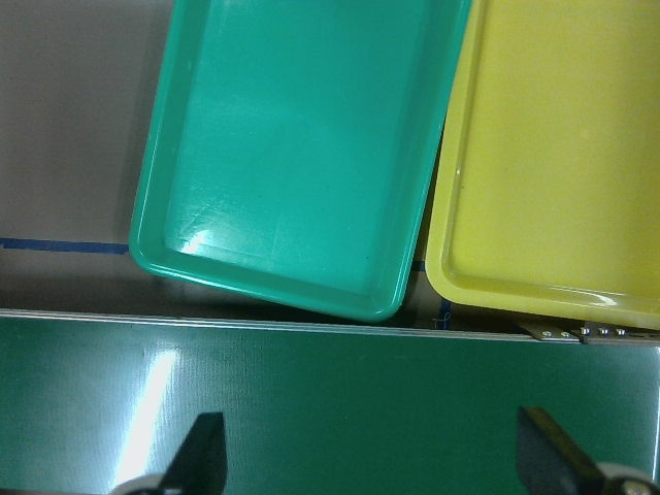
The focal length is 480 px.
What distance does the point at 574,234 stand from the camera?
1.441 ft

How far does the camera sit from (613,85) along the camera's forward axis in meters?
0.430

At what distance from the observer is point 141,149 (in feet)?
1.481

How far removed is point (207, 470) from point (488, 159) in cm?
38.3

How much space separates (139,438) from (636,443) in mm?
403

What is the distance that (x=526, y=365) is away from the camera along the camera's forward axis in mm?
383

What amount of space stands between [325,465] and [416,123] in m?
0.302

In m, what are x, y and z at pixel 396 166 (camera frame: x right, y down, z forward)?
(0.059, -0.074, 0.438)

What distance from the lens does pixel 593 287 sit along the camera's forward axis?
0.442 m

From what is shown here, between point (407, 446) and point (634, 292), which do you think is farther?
point (634, 292)

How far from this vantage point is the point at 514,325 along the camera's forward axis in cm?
43.3

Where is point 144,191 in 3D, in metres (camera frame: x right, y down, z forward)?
(-0.167, -0.050, 0.429)

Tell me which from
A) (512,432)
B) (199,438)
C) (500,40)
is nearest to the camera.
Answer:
(199,438)

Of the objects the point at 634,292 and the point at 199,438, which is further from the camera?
the point at 634,292

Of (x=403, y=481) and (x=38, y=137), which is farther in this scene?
(x=38, y=137)

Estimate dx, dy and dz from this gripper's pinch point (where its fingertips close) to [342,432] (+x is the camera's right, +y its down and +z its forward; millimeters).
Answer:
(-3, 92, 229)

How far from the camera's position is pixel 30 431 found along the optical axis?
394 millimetres

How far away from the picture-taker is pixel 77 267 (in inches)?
18.12

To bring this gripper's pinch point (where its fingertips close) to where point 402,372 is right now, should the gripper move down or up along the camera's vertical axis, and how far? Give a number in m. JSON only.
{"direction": "down", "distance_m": 0.043}

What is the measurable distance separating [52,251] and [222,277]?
174 mm

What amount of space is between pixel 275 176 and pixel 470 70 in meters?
0.195

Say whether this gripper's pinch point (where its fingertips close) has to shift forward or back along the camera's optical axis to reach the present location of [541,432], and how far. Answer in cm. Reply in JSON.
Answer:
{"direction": "back", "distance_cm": 3.3}

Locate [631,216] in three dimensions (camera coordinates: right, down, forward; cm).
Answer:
(27.3, -2.9, 43.6)

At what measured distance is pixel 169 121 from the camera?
43.1cm

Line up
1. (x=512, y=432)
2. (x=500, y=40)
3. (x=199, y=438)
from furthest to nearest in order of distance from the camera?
1. (x=500, y=40)
2. (x=512, y=432)
3. (x=199, y=438)

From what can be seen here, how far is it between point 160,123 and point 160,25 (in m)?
0.098

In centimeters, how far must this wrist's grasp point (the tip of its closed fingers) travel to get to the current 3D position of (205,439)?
5.6
